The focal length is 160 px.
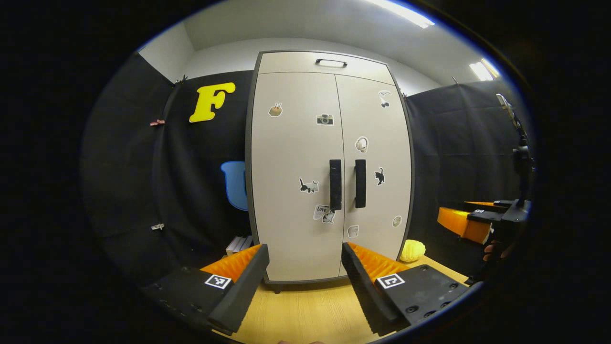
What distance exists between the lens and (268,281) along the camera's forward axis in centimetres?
42.3

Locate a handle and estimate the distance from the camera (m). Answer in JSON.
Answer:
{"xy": [331, 62], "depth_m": 0.410}

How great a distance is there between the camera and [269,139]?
1.313ft

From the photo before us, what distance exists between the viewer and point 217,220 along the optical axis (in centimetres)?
75.4

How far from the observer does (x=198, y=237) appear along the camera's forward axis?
73.2 centimetres

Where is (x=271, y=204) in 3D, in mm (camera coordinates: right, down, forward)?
(-91, 95, 408)

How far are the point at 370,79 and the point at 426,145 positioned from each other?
1.908 feet

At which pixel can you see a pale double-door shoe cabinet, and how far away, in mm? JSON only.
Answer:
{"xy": [329, 167], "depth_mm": 383}

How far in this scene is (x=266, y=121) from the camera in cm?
39.8

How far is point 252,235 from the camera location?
409mm

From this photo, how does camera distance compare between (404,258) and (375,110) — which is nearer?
(375,110)

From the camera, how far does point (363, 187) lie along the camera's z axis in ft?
1.262

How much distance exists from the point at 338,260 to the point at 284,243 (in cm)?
20.2

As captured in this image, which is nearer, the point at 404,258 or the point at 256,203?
the point at 256,203

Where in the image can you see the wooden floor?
(305, 310)

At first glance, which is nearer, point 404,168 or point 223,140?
point 404,168

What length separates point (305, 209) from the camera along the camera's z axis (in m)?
0.416

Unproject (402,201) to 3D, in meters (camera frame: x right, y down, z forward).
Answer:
(0.332, 0.105, 0.435)

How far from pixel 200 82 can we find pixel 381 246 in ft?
4.747

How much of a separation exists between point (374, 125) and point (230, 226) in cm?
90.5
